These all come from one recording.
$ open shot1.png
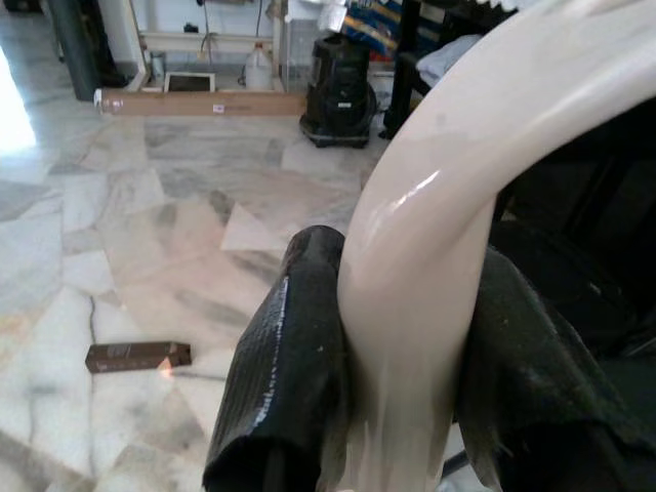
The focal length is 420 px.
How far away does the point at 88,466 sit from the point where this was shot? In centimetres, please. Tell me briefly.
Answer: Close to 71.2 cm.
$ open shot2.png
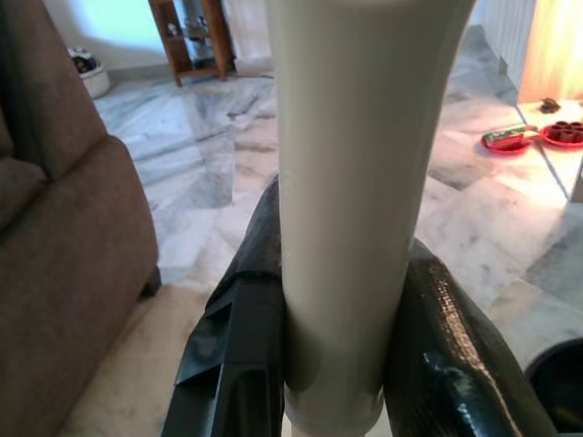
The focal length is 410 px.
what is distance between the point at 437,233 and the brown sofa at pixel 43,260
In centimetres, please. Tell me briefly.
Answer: Somewhere around 97.6 cm.
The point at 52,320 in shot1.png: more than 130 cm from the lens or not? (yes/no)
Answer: No.
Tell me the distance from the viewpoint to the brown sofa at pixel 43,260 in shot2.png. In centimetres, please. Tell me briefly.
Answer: Looks like 81.2 cm.
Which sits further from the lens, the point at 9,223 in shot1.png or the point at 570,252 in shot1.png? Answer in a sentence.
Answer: That's the point at 9,223 in shot1.png.
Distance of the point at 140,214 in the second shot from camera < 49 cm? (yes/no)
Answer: No.
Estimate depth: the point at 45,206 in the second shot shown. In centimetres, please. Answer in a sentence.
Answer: It's 82.2 cm away.
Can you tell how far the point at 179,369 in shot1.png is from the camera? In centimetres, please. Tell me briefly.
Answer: Roughly 86.1 cm.
